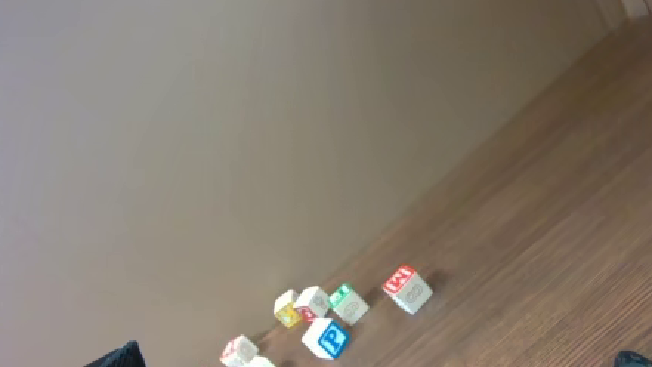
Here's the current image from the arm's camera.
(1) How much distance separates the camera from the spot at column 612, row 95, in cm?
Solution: ~50.5 centimetres.
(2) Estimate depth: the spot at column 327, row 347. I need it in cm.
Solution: ~48.6 centimetres.
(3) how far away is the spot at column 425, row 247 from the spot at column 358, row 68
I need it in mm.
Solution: ~237 millimetres.
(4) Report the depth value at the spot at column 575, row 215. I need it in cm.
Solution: ~39.3 centimetres.
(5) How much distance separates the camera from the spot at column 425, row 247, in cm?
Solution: ~53.2 centimetres.
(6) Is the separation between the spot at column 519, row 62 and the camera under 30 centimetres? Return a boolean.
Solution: False
